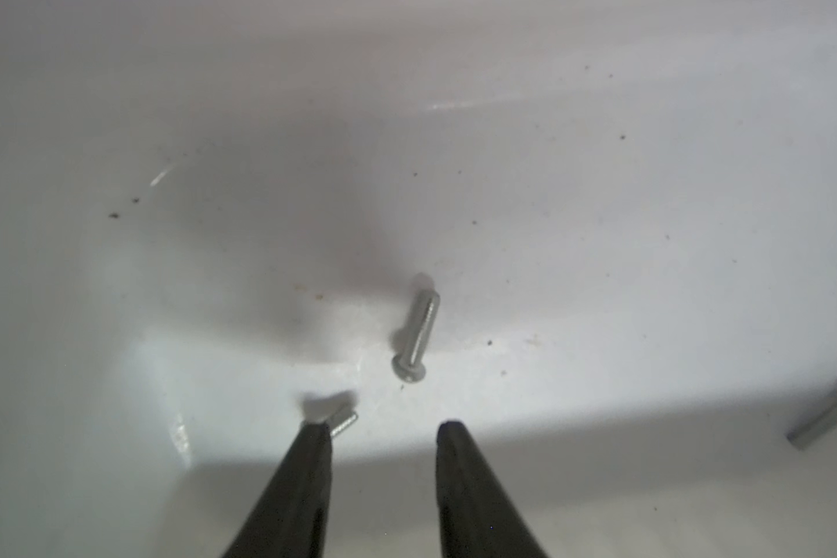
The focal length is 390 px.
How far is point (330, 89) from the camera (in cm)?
8.3
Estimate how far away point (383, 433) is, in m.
0.11
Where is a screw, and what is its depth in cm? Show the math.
Pixel: (408, 361)
Edge pixels: (405, 381), (424, 290)
Span in pixels = √((424 - 405)² + (381 - 290)²) = 93 px
Real span ≈ 2.5 cm
Distance from the camera = focal length · real span / span in pixels = 390 · 2.5 / 93 = 10.5 cm
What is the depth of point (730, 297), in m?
0.10
